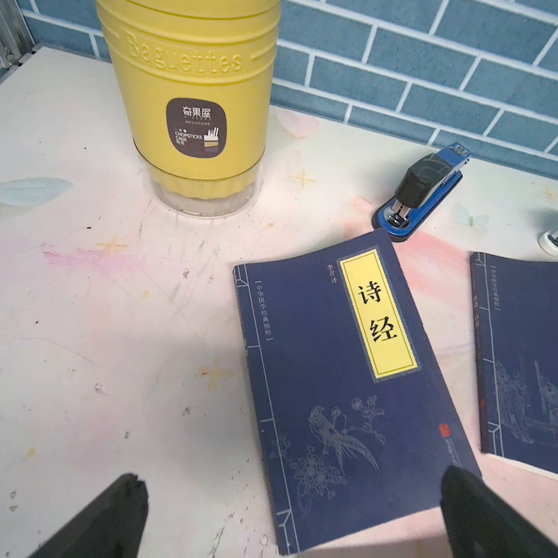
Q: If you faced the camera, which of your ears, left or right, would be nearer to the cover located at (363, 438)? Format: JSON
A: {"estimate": "left"}
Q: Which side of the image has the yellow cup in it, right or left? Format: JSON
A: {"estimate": "left"}
